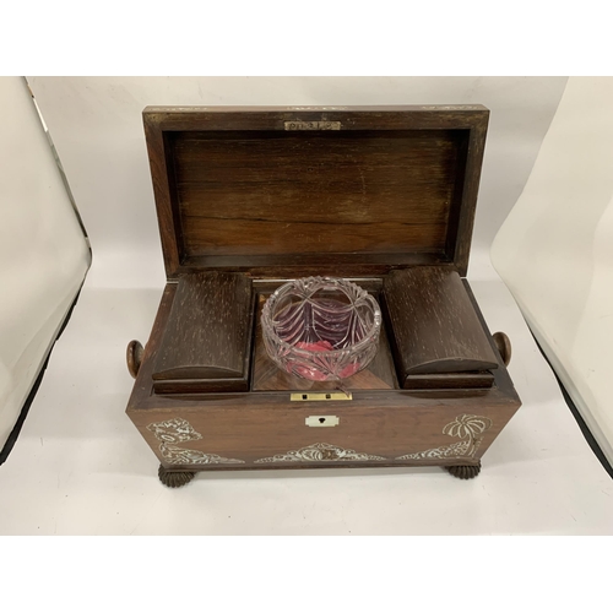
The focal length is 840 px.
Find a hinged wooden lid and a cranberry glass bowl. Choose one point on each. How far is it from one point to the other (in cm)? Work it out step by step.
Hinged wooden lid: at (315, 186), depth ≈ 82.2 cm
Cranberry glass bowl: at (321, 327), depth ≈ 82.4 cm
Offset in the image plane ≈ 13.8 cm
Depth offset = 82.4 − 82.2 = 0.2 cm
Straight-line distance = √(offset in the image plane² + depth offset²) = √(13.8² + 0.2²) = 13.8 cm
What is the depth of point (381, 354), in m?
0.77
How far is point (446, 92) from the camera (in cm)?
89.8
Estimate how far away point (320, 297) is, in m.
0.83
